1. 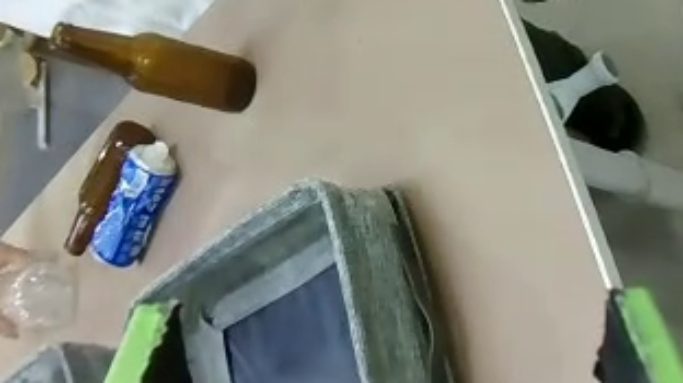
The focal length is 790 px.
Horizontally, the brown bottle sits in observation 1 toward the left.
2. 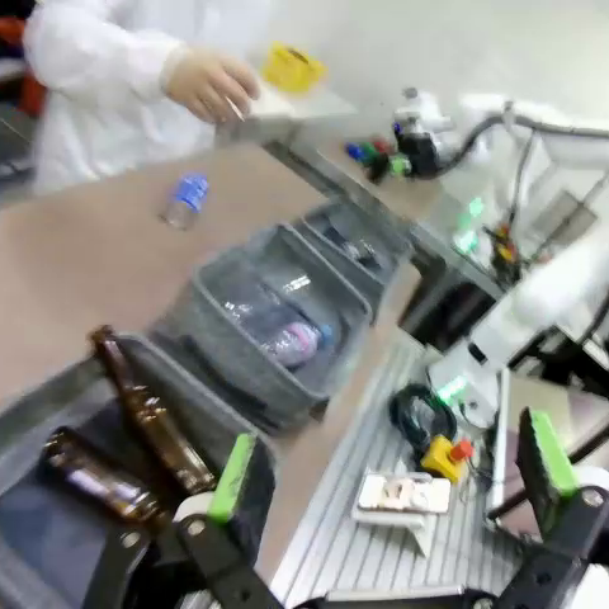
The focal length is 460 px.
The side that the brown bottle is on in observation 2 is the left.
